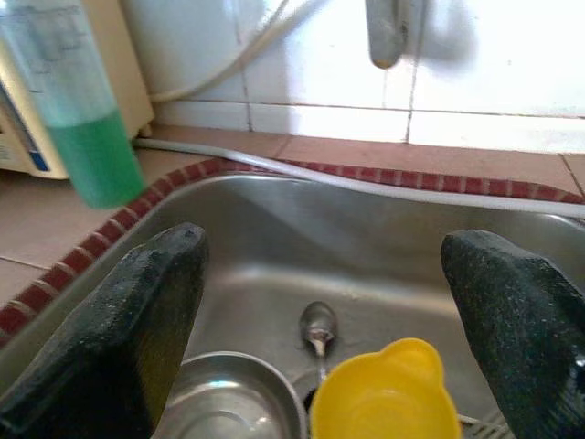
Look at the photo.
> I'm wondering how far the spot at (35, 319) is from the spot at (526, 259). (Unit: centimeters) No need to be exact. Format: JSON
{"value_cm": 30}
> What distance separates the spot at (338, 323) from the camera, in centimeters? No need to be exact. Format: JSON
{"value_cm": 40}
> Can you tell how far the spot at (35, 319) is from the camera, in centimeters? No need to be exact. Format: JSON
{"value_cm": 25}
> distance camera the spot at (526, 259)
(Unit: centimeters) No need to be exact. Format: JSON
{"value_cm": 7}
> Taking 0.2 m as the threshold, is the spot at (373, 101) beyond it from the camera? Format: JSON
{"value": true}
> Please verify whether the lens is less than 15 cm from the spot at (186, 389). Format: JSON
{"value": false}
